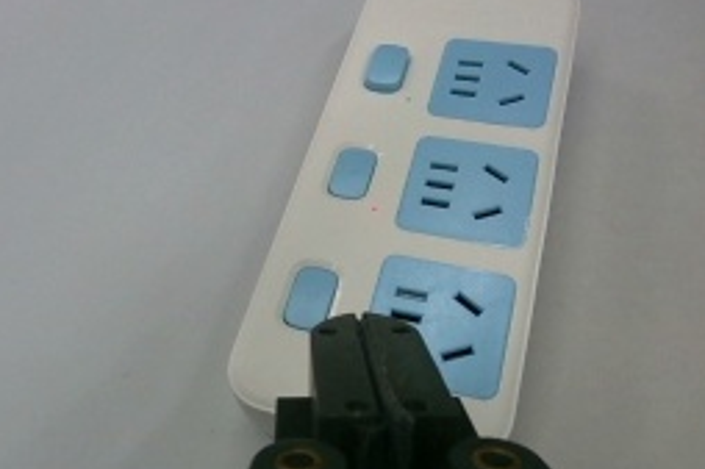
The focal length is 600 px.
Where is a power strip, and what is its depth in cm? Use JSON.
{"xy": [417, 198], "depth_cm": 16.7}
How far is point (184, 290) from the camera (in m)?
0.200
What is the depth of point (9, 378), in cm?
19.3
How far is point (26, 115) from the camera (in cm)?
24.7
